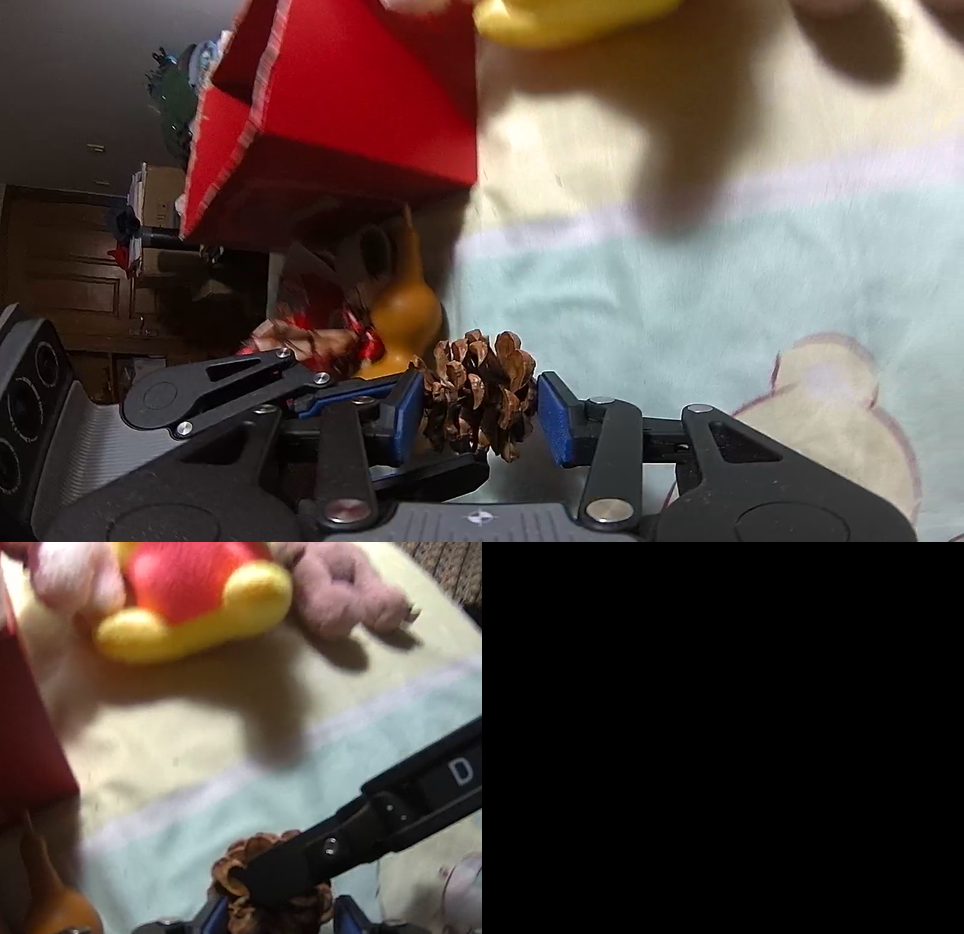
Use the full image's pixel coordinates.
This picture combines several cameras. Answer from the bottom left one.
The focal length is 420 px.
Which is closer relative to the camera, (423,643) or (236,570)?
(236,570)

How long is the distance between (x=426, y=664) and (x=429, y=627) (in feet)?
0.173

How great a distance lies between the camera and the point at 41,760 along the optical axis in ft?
0.627

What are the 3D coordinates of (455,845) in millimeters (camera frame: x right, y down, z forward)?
(143, 69, 249)

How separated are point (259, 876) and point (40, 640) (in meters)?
0.251

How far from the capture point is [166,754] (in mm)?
253

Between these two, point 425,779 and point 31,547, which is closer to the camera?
point 425,779

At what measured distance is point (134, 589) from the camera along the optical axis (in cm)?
25.8

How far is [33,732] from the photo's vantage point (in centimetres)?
17.3

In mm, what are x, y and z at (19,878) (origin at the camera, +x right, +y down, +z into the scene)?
(-126, 72, 200)

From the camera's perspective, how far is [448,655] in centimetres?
34.1

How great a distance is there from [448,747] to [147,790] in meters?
0.182

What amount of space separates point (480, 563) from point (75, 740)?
0.803m

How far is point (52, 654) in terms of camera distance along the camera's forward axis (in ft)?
0.927

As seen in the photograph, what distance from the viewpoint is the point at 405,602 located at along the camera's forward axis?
1.022ft

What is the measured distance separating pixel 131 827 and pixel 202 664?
12.5 centimetres

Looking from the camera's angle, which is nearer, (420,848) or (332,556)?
(420,848)

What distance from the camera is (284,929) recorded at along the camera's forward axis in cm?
13.6

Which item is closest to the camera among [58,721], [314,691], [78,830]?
[78,830]

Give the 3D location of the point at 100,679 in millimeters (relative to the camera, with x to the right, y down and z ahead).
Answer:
(-96, -42, 276)

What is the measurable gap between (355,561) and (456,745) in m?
0.289

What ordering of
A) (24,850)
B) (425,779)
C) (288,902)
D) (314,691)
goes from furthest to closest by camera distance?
(314,691) > (24,850) > (288,902) > (425,779)

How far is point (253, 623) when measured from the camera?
23.9 cm
